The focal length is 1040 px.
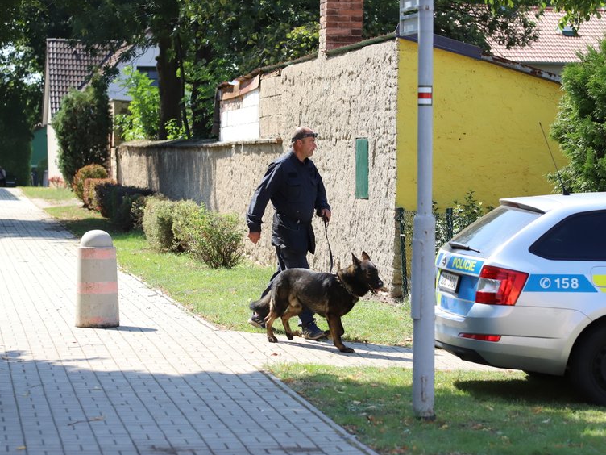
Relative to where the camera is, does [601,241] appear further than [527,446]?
Yes

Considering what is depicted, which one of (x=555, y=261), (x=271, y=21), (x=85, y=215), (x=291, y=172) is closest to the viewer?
(x=555, y=261)

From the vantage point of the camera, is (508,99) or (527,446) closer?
(527,446)

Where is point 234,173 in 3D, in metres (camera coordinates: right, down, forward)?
(-1.24, -0.98, 18.85)

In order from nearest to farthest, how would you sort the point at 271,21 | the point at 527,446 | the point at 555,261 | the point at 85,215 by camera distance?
the point at 527,446 → the point at 555,261 → the point at 271,21 → the point at 85,215

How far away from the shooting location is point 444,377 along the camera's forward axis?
27.9ft

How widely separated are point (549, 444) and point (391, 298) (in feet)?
21.5

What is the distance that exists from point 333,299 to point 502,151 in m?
4.44

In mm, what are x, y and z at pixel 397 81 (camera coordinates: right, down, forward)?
(1122, -1733, 12379)

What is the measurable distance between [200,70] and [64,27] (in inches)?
1078

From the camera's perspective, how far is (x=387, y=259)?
12591 millimetres

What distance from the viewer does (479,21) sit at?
979 inches

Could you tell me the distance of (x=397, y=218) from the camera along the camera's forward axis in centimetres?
1236

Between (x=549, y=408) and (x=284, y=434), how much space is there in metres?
2.05

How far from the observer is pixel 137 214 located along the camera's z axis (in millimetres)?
23162

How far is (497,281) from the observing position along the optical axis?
291 inches

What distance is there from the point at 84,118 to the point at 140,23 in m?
13.4

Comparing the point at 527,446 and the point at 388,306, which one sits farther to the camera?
the point at 388,306

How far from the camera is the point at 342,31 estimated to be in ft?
48.0

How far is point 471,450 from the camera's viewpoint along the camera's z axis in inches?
236

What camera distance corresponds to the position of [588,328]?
24.2 ft

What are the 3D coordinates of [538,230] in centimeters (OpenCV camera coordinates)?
(169, 2, 750)

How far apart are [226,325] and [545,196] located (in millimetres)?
4190
